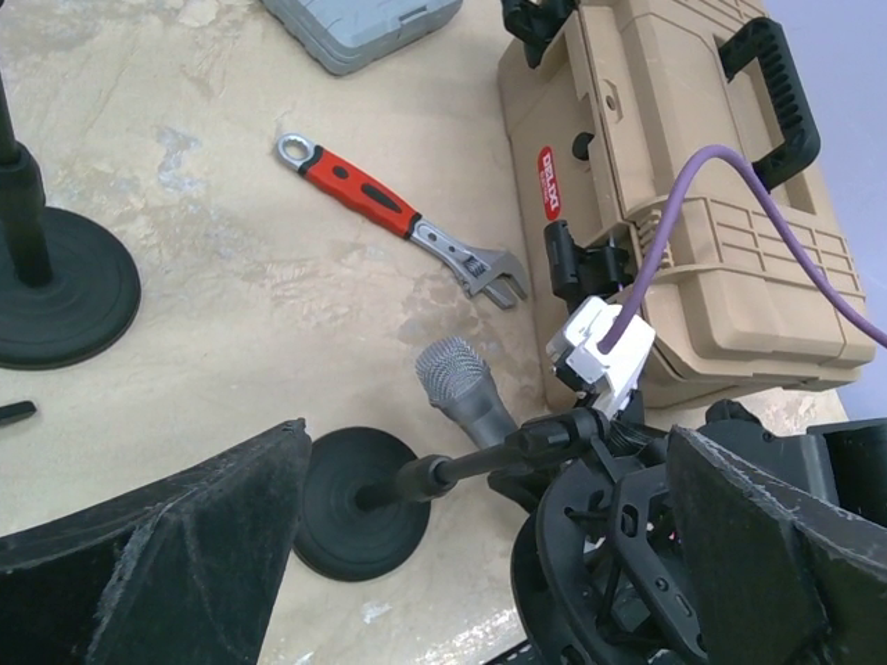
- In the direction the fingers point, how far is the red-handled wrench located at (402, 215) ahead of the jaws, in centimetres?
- 35.5 cm
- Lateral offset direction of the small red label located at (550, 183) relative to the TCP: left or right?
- right
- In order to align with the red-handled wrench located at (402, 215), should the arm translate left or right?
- left
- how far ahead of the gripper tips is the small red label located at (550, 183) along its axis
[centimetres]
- 40.2 cm
